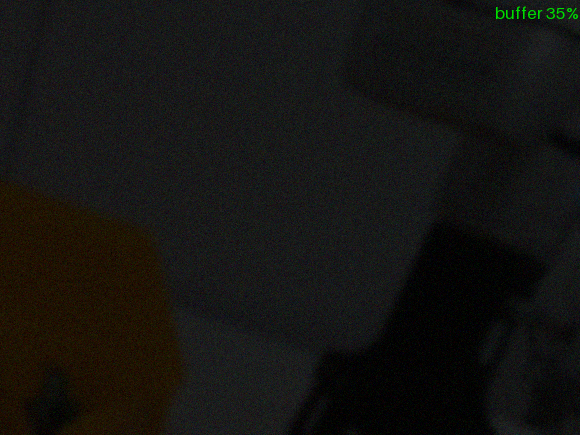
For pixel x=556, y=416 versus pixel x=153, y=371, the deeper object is pixel x=556, y=416.
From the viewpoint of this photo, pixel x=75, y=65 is 35.0 inches away.
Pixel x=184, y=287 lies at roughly 35.7 inches from the camera.
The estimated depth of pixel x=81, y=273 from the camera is 21.7 inches.
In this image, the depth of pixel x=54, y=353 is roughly 21.9 inches.
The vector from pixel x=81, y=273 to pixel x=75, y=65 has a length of 14.8 inches.
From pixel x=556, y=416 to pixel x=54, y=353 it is 66.0 inches.
